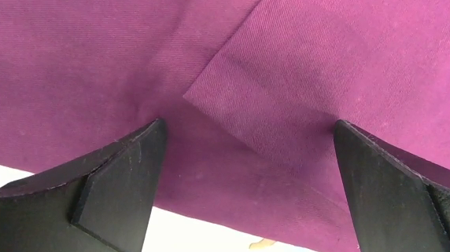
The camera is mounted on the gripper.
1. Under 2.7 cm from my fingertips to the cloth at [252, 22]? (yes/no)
no
